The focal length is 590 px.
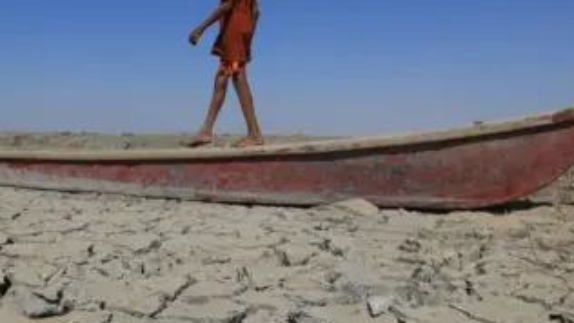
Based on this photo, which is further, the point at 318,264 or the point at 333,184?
the point at 333,184

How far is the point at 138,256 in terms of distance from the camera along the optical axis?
8.12 feet

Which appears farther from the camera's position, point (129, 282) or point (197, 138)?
point (197, 138)

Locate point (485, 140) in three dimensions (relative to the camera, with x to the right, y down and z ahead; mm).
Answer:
(1094, -119, 3627)

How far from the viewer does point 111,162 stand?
4202mm

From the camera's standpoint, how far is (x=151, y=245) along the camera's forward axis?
2.68 m

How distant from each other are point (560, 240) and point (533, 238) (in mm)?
110

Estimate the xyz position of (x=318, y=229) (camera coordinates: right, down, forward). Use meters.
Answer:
(0.15, 0.35, 3.14)

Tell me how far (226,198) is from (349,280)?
6.36 feet

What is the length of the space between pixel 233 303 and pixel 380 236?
1232 mm

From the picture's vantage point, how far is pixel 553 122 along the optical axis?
11.6 feet

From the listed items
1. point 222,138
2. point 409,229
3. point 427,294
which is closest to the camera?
point 427,294

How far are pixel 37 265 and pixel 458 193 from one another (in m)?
2.49

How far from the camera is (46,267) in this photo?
2238 millimetres

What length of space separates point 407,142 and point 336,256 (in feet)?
4.11

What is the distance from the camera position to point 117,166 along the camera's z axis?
4.21m

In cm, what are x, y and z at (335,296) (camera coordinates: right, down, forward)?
(15, 46, 207)

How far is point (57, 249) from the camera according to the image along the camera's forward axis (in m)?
2.51

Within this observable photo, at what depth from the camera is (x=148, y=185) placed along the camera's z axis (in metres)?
4.17

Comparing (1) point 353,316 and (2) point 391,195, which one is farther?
(2) point 391,195

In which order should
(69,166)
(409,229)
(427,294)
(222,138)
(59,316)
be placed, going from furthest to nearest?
(222,138), (69,166), (409,229), (427,294), (59,316)

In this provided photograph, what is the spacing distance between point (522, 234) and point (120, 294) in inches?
82.7

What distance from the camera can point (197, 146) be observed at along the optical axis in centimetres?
472
